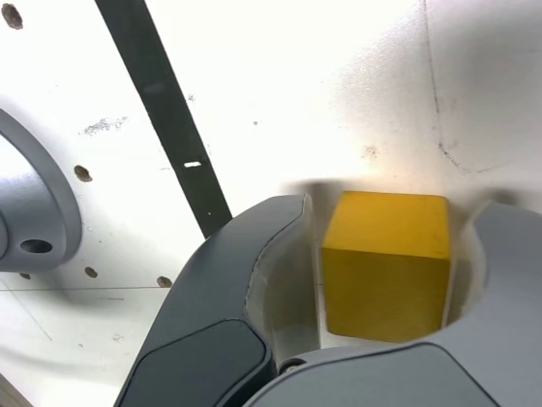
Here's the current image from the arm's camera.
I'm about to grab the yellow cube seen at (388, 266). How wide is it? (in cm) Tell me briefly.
The real width of the yellow cube seen at (388, 266) is roughly 3.9 cm.
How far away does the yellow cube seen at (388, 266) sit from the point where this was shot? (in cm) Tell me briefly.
The yellow cube seen at (388, 266) is at a depth of 11.6 cm.
